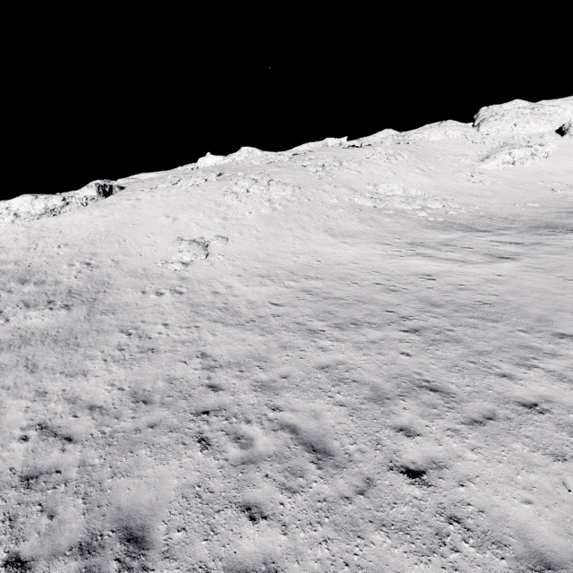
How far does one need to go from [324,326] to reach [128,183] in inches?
1487

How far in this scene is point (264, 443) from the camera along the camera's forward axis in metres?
7.35

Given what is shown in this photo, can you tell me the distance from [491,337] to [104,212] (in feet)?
111

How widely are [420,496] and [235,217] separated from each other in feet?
78.0

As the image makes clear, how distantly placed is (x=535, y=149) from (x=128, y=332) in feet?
173

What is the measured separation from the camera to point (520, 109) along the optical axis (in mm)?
52312

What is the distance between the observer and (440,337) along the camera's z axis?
10.9 metres

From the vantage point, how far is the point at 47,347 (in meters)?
12.3

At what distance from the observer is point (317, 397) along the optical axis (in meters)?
8.64

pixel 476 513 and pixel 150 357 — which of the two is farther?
pixel 150 357

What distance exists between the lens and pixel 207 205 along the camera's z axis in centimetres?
2823

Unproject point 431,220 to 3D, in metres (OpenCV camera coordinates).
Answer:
(12.73, -5.76, 25.08)

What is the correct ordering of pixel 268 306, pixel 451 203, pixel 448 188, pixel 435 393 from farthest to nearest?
pixel 448 188, pixel 451 203, pixel 268 306, pixel 435 393

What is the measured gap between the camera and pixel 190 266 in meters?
19.5

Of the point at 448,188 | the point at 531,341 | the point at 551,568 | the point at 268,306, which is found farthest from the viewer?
the point at 448,188

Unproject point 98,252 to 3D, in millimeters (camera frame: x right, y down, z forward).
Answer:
(-14280, -2556, 21812)

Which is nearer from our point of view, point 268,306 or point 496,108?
point 268,306

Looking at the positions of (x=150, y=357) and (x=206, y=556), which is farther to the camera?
(x=150, y=357)

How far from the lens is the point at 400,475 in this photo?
6.36m

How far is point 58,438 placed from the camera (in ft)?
26.5

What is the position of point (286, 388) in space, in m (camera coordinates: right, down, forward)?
(-0.01, 3.24, 9.15)

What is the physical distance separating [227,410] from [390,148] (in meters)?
47.1

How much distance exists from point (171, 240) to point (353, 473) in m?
21.2
